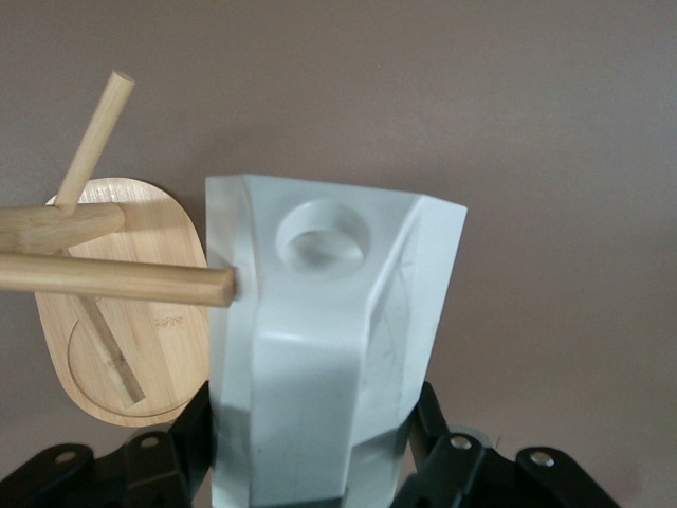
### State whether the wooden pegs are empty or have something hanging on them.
empty

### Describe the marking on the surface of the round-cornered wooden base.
wood grain with a curved groove

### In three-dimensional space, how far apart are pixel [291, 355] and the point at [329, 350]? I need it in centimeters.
0.9 cm

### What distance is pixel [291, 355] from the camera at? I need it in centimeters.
9.2 cm

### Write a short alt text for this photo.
A pale, angular object sits between black gripper fingers beside a wooden stand with pegs.

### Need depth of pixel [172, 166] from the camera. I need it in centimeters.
35.3 cm

